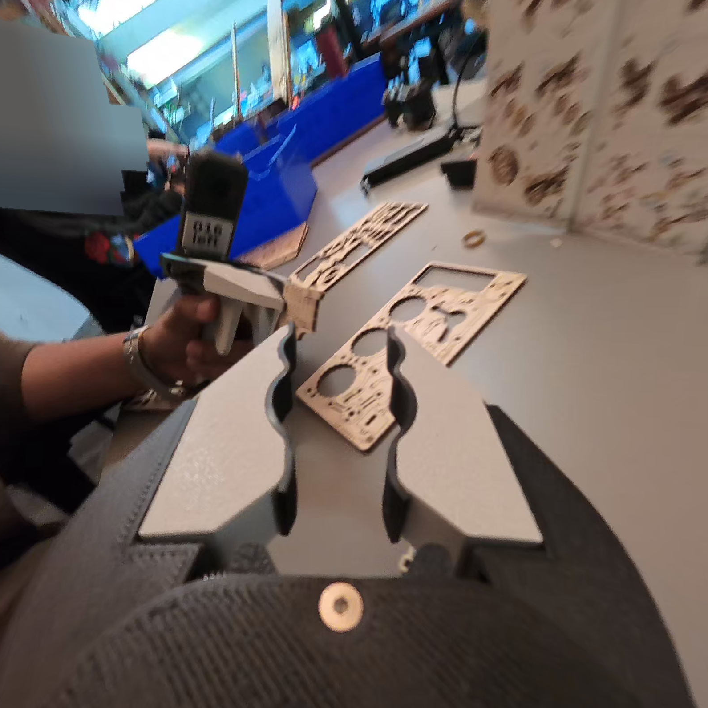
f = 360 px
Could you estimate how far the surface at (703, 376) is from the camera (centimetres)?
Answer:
I'd estimate 16.0 centimetres.
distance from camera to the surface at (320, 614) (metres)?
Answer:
The depth is 0.049 metres.
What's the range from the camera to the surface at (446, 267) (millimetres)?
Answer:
Maybe 304 millimetres.
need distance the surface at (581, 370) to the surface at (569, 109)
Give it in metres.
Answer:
Around 0.173 metres, point to point.
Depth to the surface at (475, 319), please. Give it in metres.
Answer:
About 0.245 metres.
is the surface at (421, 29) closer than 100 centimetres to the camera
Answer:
no
